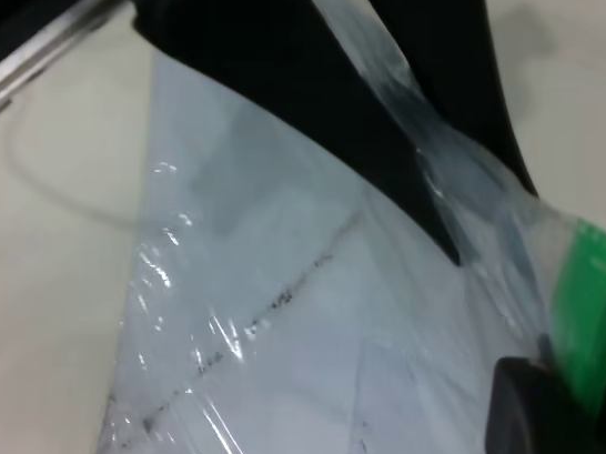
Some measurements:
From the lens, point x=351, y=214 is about 272 mm away.
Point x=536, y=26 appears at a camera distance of 272 mm.
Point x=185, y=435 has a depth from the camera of 272 mm.
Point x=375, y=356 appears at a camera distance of 259 mm.
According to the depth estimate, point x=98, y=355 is 289 mm from the camera.
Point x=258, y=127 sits 290 mm from the camera.
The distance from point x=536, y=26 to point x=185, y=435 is 215 mm.
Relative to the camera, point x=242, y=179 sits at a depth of 287 mm.
